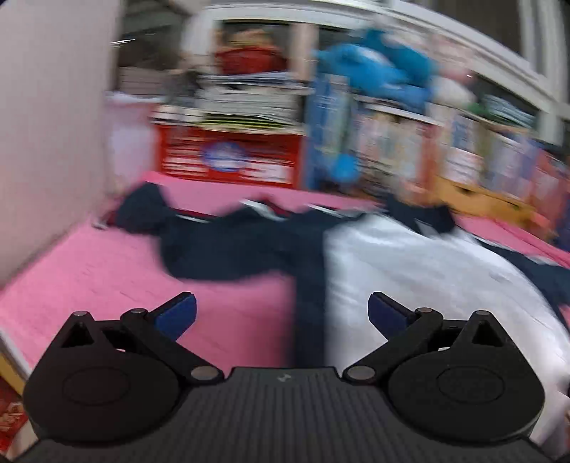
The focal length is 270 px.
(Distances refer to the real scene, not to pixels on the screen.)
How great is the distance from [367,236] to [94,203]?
0.465 metres

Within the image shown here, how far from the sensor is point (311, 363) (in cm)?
18.6

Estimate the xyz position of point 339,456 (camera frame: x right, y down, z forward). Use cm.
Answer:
(1.0, 4.1, 3.5)

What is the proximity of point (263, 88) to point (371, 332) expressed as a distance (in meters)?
0.505

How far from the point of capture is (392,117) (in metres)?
0.608

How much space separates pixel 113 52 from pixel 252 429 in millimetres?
562

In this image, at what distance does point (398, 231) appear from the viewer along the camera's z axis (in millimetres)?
432

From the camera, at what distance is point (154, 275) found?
27.3 cm

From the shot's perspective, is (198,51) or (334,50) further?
(198,51)

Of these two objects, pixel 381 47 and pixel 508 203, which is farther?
pixel 508 203

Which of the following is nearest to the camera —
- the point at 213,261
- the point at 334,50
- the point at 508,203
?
the point at 213,261

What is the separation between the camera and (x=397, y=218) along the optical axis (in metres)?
0.463

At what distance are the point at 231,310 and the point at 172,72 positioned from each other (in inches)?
25.54

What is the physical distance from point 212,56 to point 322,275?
0.615m

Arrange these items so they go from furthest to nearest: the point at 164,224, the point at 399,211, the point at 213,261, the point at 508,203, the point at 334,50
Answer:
1. the point at 508,203
2. the point at 334,50
3. the point at 399,211
4. the point at 164,224
5. the point at 213,261

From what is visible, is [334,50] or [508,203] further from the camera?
[508,203]

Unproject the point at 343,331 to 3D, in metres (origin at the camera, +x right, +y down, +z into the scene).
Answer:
(0.052, 0.088, 0.219)

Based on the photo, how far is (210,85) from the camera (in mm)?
518

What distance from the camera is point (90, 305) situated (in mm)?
208

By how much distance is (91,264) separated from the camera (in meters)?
0.265

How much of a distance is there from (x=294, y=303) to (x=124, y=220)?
0.934ft

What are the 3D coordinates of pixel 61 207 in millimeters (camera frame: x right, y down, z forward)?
(-334, -34, 296)

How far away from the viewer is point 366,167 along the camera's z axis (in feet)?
2.137
